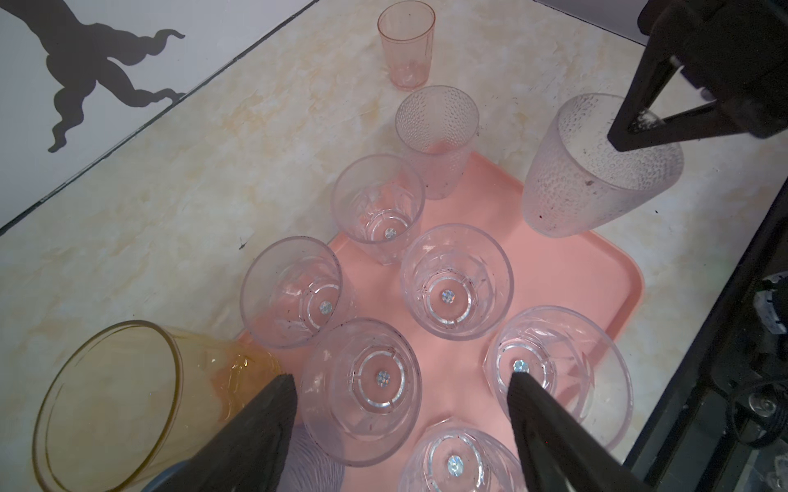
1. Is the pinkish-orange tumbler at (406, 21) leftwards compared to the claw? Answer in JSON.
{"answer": false}
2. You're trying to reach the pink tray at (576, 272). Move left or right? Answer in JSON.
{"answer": "right"}
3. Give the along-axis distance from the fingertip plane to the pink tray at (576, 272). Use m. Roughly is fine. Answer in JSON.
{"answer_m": 0.17}
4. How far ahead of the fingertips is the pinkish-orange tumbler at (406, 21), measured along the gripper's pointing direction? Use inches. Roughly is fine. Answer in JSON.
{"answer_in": 15}
